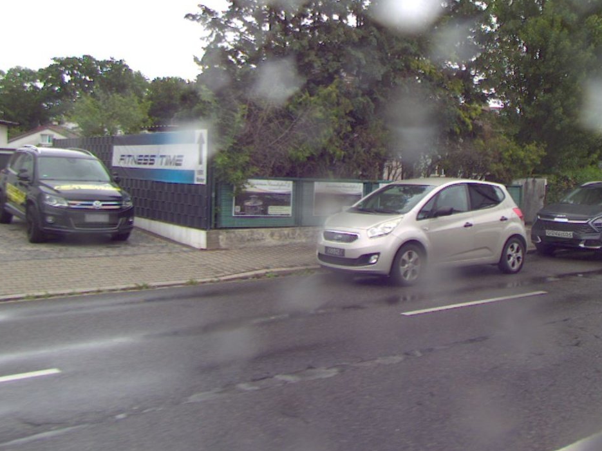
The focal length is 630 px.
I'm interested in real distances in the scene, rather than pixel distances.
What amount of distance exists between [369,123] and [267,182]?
3.15 metres

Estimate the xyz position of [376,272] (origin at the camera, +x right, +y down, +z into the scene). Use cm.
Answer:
(115, 68, 968)

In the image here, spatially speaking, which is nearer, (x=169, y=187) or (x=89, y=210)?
(x=89, y=210)

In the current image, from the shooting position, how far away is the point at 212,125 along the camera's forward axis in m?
13.4

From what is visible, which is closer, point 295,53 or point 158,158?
point 158,158

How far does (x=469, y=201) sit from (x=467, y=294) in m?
2.42

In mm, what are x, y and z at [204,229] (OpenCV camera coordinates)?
(-1818, 60, 12039)

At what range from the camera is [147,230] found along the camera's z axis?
13.6 meters

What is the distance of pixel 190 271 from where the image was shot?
9.65m

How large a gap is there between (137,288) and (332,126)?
7093mm

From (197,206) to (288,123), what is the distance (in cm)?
256

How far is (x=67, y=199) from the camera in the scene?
11296mm

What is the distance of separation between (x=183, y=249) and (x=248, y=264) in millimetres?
1861

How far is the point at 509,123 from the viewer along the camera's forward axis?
18151 millimetres

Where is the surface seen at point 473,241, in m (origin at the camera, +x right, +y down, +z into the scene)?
(2.87, 0.25, 10.54)

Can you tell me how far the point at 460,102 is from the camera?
18.1 metres

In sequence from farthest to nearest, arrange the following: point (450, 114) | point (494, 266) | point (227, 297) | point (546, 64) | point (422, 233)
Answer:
point (546, 64) > point (450, 114) > point (227, 297) > point (494, 266) > point (422, 233)

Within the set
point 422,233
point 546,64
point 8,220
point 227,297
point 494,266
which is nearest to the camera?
point 422,233

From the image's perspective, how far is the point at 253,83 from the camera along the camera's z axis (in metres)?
15.6

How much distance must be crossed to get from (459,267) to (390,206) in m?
2.09

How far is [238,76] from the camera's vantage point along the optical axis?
13.2 meters

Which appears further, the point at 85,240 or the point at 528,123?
the point at 528,123

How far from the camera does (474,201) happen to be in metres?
10.6
